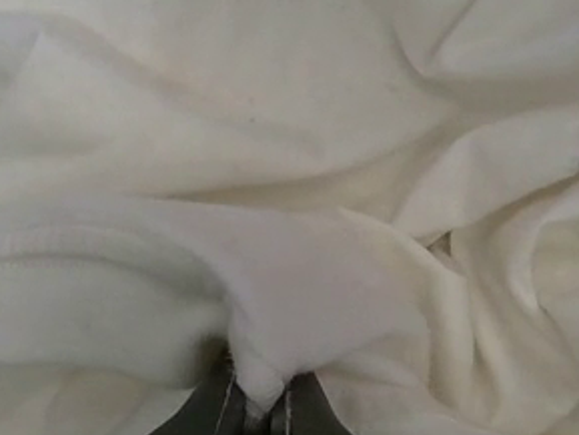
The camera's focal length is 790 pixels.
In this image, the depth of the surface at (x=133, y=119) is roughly 20 cm.
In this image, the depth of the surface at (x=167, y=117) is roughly 20 cm.
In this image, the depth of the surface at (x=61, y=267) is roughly 16 cm.
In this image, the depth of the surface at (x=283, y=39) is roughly 21 cm.
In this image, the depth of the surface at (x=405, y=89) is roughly 22 cm.
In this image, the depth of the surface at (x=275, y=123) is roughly 21 cm.
